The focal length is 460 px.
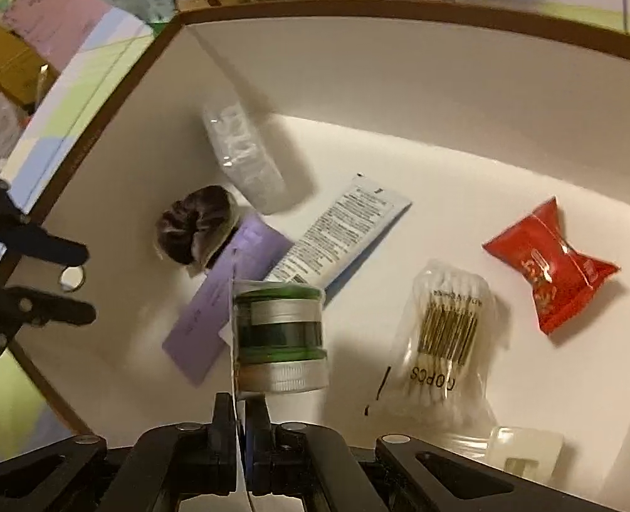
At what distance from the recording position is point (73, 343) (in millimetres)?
293

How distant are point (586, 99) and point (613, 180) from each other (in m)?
0.059

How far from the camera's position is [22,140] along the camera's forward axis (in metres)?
0.570

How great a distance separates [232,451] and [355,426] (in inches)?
6.14

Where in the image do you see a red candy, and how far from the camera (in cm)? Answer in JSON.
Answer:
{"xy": [550, 265], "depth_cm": 20.9}

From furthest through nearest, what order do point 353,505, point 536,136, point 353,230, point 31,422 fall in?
point 31,422 → point 353,230 → point 536,136 → point 353,505

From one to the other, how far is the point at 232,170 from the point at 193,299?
0.086m

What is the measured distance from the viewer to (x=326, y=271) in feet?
0.879

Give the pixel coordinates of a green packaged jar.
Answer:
(278, 335)

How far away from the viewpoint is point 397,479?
77 millimetres

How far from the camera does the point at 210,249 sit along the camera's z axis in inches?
11.57

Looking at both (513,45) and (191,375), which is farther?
(191,375)

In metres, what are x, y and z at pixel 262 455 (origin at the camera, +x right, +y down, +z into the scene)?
(-0.010, 0.042, 0.092)

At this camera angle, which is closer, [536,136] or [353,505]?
[353,505]

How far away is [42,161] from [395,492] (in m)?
0.585

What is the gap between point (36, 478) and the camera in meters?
0.065

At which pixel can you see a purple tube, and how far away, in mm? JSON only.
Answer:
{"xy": [216, 297], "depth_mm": 285}

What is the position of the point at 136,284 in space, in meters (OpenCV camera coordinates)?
(-0.132, 0.020, 0.330)

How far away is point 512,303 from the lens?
0.765 ft

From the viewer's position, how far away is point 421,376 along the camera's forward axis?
21.3 cm
